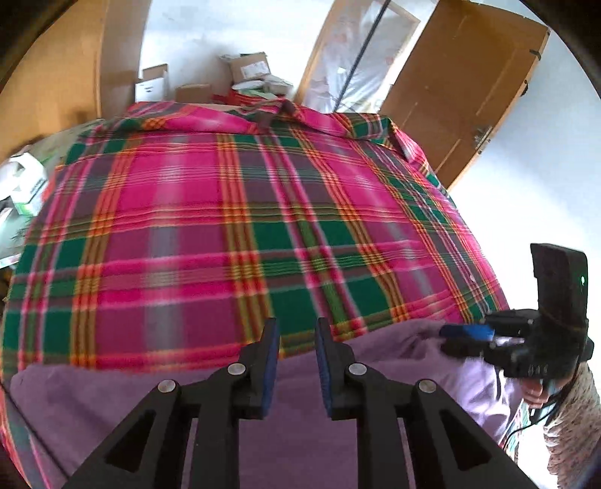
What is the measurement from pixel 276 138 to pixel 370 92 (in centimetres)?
173.9

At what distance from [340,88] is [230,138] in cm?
163.4

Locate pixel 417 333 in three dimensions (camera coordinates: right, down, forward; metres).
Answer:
(0.111, 0.065, 0.188)

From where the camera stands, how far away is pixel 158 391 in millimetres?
63

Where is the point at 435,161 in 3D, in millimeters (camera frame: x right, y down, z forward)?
(836, -621, 1119)

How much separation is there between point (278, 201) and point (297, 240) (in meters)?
0.057

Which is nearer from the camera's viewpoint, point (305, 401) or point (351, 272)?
point (305, 401)

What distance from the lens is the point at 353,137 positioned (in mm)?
431

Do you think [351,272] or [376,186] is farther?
[376,186]

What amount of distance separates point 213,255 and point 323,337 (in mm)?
130

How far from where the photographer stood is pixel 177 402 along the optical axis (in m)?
0.061

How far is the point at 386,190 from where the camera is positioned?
13.89 inches

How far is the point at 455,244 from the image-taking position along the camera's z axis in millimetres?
348

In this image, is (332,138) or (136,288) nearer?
(136,288)

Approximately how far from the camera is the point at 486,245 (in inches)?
43.27

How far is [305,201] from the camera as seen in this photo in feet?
0.874

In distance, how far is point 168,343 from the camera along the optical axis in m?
0.139
